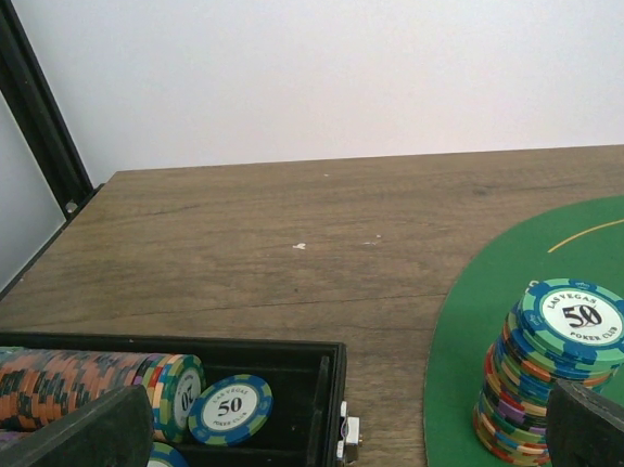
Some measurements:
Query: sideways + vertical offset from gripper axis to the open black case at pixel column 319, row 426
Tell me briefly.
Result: You'd move 1.1 centimetres left and 6.3 centimetres down.
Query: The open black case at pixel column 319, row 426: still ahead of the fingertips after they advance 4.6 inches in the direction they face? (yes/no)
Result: No
